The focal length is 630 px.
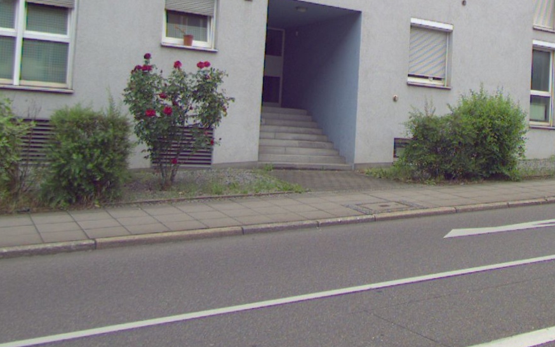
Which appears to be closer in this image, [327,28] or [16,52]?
[16,52]

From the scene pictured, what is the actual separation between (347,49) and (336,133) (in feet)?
6.50

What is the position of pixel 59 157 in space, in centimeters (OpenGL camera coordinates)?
(-317, 25, -946)

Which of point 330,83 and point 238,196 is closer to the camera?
point 238,196

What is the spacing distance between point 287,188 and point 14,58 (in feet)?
17.9

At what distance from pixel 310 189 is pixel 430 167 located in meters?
3.62

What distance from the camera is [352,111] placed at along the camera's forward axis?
14790 millimetres

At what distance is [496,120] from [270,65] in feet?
24.1

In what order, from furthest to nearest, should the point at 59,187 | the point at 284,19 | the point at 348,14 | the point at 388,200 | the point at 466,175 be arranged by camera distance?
the point at 284,19 → the point at 348,14 → the point at 466,175 → the point at 388,200 → the point at 59,187

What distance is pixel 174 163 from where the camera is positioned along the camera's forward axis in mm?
12939

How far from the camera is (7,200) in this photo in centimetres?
906

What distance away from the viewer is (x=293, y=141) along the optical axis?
1526cm

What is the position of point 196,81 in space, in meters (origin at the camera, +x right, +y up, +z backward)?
(-1.36, 1.51, -10.68)

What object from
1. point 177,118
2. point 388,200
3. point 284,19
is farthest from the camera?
point 284,19

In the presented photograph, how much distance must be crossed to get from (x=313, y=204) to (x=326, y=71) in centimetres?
692

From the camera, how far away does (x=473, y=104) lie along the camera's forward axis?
41.1 feet

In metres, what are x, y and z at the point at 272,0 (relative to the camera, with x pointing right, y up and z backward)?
(-0.13, 3.95, -14.64)

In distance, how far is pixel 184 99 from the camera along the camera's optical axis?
10.6 metres

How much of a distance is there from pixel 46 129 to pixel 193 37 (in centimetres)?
429

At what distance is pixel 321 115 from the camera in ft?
52.7

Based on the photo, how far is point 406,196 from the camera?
10.6 m

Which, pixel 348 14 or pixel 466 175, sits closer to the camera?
pixel 466 175

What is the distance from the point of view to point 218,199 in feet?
32.8
